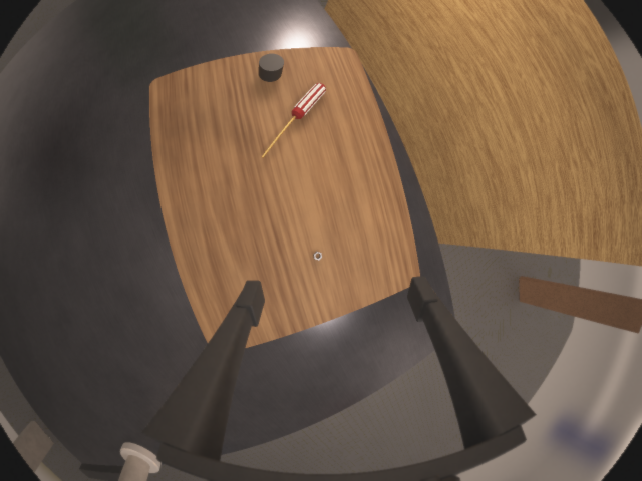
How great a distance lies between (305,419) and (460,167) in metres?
0.751

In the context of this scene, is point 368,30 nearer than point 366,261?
No

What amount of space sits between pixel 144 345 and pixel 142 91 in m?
0.356

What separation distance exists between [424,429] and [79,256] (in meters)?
2.124

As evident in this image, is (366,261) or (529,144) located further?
(529,144)

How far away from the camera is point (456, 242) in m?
0.748

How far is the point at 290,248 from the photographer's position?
277 mm

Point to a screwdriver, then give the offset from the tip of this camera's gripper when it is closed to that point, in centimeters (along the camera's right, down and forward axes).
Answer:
(302,107), offset (-3.0, -18.8, 15.1)

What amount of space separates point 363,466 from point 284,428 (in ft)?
5.460

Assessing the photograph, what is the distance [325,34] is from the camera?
269mm

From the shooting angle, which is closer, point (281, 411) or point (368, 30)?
point (281, 411)

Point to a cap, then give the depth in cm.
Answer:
(270, 67), 22.8 cm

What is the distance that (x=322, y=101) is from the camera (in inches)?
10.85

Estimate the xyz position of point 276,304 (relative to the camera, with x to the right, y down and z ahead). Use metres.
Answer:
(-0.056, 0.080, 0.276)

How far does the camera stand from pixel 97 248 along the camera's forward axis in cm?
20.5

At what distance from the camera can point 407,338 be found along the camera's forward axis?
336 millimetres

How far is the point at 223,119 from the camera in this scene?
243mm

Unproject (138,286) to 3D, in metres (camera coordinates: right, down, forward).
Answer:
(-0.234, 0.059, 0.227)

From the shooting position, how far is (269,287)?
0.894 feet
